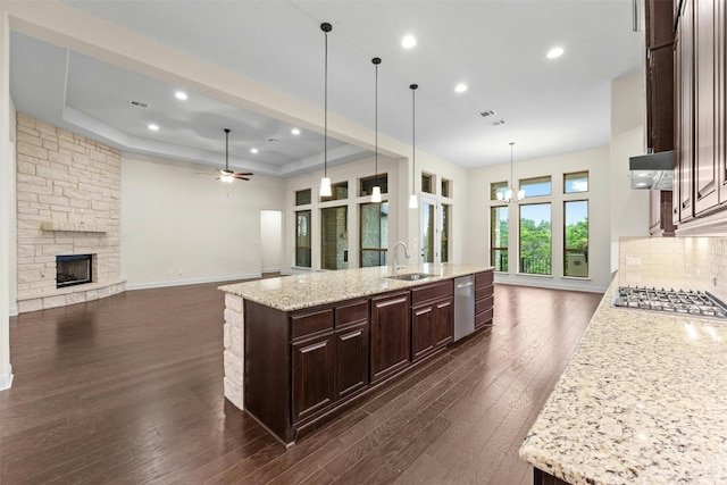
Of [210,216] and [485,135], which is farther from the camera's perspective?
[210,216]

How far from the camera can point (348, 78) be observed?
13.6 feet

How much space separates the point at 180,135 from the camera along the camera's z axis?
691 centimetres

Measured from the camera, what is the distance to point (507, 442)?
2039 mm

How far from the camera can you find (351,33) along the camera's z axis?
3.24 m

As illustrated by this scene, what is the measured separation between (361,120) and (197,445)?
5.11 metres

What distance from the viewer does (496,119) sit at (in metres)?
5.58

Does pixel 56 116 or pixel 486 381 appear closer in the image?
pixel 486 381

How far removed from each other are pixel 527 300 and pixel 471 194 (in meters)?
3.94

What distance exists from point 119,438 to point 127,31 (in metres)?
3.69

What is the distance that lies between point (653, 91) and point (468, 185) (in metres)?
8.29

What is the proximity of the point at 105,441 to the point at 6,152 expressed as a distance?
2617 millimetres

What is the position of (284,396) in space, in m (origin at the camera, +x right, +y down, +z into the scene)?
(-0.51, 1.00, 2.01)

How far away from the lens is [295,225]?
418 inches

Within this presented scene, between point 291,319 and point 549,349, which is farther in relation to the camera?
point 549,349

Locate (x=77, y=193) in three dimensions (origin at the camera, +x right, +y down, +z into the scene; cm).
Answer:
(-574, -98, 626)

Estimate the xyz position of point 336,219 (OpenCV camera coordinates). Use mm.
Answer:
(-803, -684, 9375)

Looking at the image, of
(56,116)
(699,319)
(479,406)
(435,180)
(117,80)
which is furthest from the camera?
(435,180)

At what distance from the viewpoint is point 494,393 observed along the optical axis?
2.67 metres

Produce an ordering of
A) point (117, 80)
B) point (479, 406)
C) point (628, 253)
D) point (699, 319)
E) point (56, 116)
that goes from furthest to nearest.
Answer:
point (56, 116) > point (117, 80) > point (628, 253) > point (479, 406) > point (699, 319)

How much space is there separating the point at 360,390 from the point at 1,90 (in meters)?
3.89

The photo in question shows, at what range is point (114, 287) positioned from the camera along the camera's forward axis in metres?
6.89

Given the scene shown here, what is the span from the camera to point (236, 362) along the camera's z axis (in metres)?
2.44
